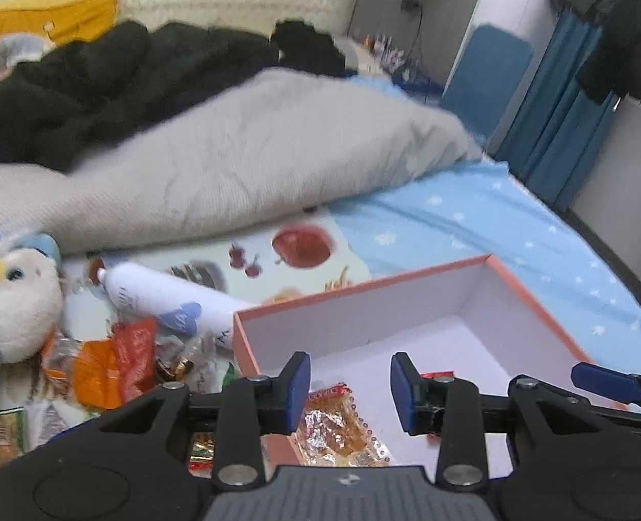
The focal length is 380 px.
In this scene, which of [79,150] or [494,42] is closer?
[79,150]

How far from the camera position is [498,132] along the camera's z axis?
220.0 centimetres

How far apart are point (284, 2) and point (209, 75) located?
1.19 m

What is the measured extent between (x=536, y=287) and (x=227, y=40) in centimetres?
81.2

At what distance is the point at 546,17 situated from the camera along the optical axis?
62.58 inches

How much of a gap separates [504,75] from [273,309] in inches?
65.87

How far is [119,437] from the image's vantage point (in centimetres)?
6.6

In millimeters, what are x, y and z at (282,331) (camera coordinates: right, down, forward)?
(-37, 69, 369)

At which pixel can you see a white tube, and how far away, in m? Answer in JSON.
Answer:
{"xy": [168, 293], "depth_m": 0.399}

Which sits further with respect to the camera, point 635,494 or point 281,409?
point 281,409

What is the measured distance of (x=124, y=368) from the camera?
1.132 ft

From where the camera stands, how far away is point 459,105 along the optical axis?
1712 mm

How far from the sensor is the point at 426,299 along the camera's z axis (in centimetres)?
45.9

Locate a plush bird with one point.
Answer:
(5, 303)

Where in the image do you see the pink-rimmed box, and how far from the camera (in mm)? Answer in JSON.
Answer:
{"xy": [530, 298], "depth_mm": 414}

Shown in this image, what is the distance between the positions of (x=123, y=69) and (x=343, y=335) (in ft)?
2.10

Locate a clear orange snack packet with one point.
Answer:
(334, 431)

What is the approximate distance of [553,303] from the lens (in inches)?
23.00

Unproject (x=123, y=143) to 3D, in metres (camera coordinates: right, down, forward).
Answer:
(-0.334, -0.197, 0.561)

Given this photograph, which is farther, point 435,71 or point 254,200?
point 435,71

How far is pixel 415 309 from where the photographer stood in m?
0.46
